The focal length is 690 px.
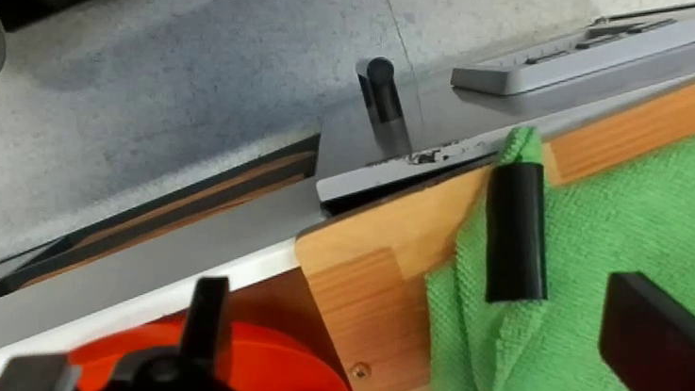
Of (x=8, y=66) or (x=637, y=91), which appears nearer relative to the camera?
(x=637, y=91)

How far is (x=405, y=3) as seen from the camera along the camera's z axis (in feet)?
2.78

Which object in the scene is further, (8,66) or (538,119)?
(8,66)

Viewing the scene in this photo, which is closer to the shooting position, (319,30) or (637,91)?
(637,91)

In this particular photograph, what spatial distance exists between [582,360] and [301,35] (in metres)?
0.66

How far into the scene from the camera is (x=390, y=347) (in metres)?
0.29

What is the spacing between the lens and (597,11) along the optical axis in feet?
2.79

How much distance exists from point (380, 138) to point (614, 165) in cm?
13.1

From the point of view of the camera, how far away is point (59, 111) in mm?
867

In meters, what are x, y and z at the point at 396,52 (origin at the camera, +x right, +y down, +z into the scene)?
(0.059, -0.175, 0.859)

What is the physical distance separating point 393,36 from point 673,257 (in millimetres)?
634

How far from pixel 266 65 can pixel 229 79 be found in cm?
4.9

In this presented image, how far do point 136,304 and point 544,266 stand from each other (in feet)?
0.58

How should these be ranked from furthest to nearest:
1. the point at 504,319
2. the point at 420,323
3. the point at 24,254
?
the point at 24,254, the point at 420,323, the point at 504,319

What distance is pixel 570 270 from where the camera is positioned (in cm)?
26.3

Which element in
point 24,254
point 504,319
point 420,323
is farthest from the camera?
point 24,254

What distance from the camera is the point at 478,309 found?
0.26 m

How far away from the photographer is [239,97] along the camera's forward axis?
867mm

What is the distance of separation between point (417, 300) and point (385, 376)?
0.04 meters

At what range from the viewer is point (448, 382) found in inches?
10.63

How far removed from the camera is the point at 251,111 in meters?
0.87

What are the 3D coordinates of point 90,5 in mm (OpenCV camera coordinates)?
(-316, -234, 842)

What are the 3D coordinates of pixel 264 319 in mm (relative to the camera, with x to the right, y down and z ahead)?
(-39, 59, 323)
